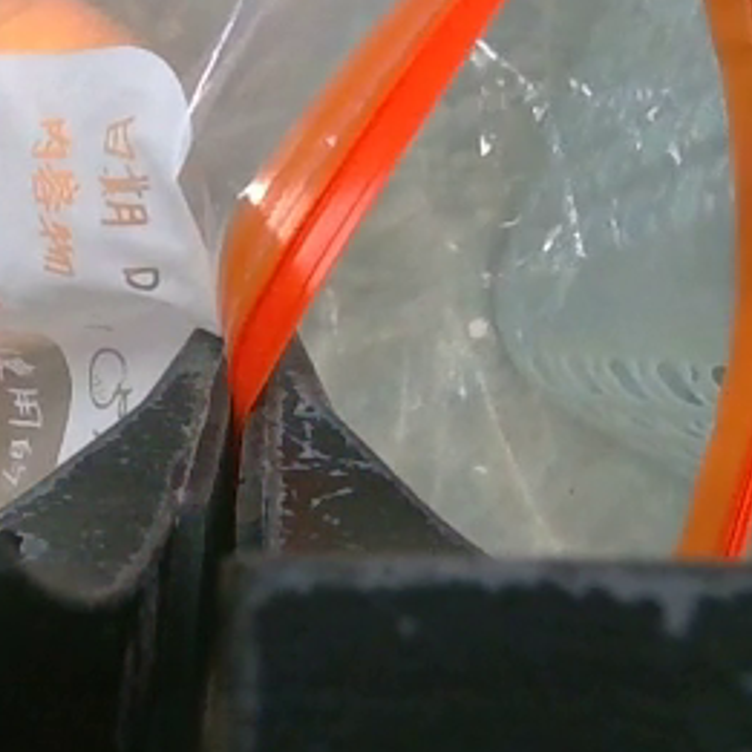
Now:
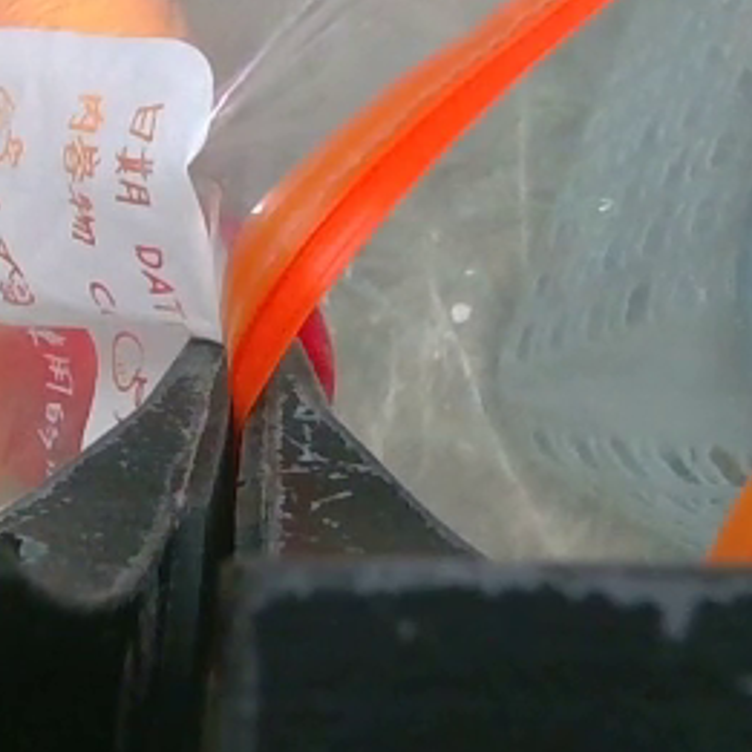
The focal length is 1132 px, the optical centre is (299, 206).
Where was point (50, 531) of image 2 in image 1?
on the gripper
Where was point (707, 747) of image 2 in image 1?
on the gripper
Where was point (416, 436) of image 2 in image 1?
[431, 460]
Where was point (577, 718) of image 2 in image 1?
on the gripper
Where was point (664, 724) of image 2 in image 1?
on the gripper
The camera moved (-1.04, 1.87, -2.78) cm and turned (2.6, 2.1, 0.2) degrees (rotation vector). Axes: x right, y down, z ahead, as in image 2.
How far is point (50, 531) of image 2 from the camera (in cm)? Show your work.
In image 1: it moves with the camera, so can't triangulate
Depth ~ 7.7 cm
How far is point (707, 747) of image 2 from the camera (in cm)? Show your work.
In image 1: it moves with the camera, so can't triangulate
Depth ~ 3.1 cm
